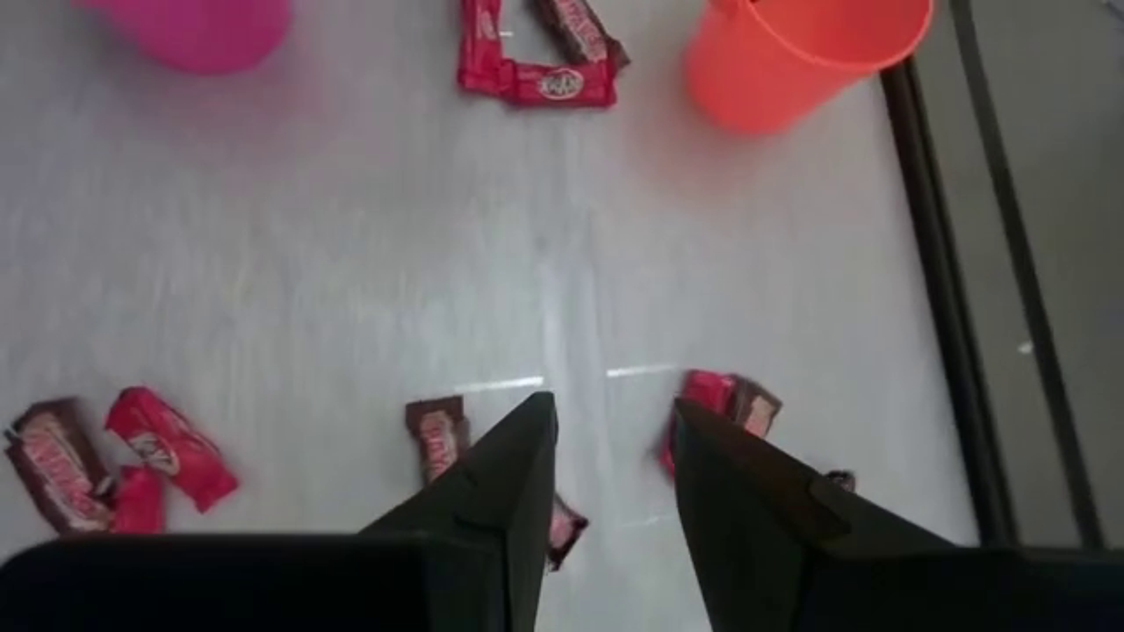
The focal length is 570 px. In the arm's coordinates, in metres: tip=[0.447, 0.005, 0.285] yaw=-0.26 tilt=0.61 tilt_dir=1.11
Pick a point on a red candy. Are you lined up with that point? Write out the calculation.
Red candy: at (153, 429)
Where the gripper would land, going straight down: (519, 442)
Error right in the image ≈ -0.215 m
Error up in the image ≈ 0.004 m
Image right, in the arm's axes = (cos(yaw), sin(yaw)) = (cos(-0.26), sin(-0.26)) = (0.966, -0.257)
Image up, in the arm's axes = (-sin(yaw), cos(yaw)) = (0.257, 0.966)
Move = error right × image right + error up × image up = -0.215 × (0.966, -0.257) + 0.004 × (0.257, 0.966) = (-0.207, 0.059) m
Target = tip + move = (0.447, 0.005) + (-0.207, 0.059) = (0.240, 0.064) m
Distance to move = √((-0.207)² + 0.059²) = 0.215 m
Lined up (within 0.02 m)? 0.215 ≥ 0.02, so no
